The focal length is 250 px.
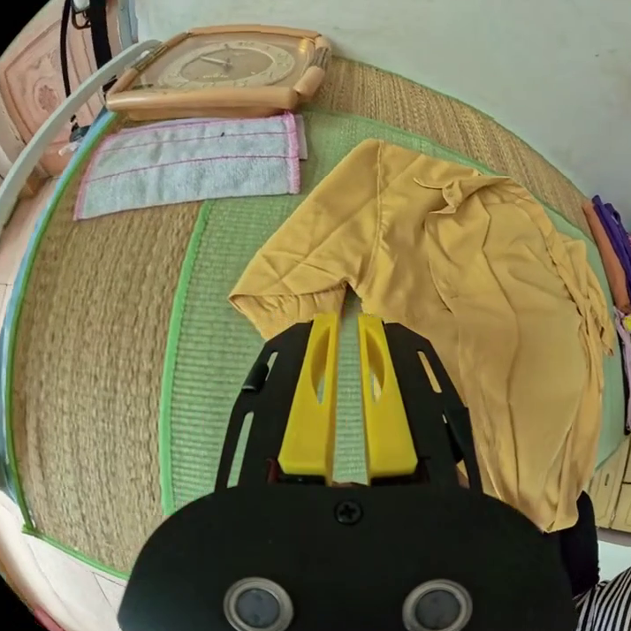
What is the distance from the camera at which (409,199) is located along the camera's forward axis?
1.067 ft

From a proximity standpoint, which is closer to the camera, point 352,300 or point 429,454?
point 429,454

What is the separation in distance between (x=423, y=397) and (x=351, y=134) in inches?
17.30

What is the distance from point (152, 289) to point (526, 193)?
68.5 centimetres

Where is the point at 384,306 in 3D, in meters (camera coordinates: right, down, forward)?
(0.078, -0.011, 0.275)

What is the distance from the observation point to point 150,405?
0.229 metres

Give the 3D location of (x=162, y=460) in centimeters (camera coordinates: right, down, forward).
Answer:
(-17.0, 15.2, 21.4)

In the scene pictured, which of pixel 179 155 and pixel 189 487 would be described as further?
pixel 179 155

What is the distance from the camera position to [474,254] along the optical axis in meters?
0.333

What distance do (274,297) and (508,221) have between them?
447 mm

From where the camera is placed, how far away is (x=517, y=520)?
1.33 inches

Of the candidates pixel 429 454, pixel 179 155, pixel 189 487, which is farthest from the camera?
pixel 179 155

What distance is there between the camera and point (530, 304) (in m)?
0.342

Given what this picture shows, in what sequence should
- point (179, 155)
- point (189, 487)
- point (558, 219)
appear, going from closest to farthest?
point (189, 487)
point (179, 155)
point (558, 219)

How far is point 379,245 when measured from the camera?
0.283 m

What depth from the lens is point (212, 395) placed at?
0.242 metres

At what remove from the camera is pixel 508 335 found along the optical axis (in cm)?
31.7

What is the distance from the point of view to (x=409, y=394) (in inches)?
3.05

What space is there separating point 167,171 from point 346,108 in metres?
0.338

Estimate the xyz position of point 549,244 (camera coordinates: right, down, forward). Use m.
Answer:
(0.511, -0.167, 0.383)

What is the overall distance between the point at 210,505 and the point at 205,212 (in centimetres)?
31.8

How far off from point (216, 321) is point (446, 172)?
438mm

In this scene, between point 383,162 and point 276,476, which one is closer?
point 276,476
